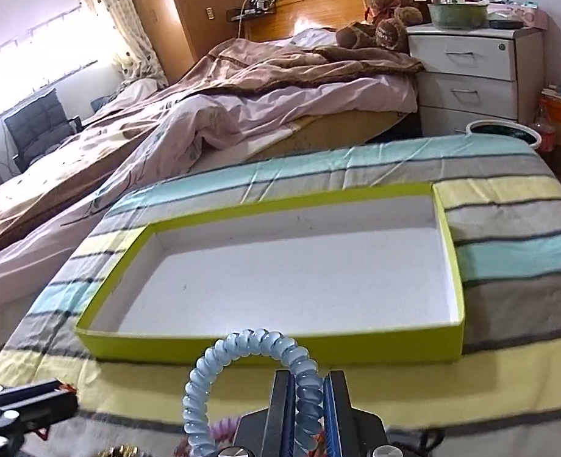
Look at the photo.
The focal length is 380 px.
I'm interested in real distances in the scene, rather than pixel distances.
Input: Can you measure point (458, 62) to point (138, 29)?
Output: approximately 244.7 cm
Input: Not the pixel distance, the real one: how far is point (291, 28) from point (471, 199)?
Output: approximately 215.2 cm
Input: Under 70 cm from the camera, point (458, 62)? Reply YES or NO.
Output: NO
